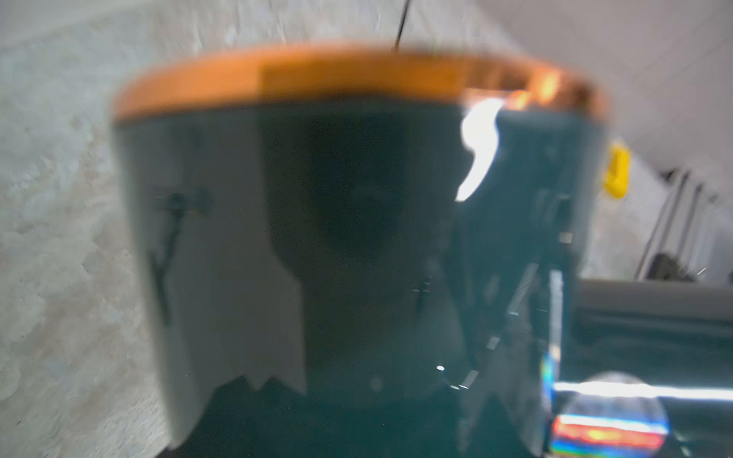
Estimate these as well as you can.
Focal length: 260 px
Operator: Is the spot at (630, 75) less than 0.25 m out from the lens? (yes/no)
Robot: No
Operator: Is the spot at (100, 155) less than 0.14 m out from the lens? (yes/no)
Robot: No
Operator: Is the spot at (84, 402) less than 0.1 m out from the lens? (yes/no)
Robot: No
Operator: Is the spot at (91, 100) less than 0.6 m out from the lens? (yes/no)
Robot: Yes
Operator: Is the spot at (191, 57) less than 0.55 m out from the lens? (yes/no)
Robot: Yes
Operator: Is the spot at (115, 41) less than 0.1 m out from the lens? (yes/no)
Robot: No
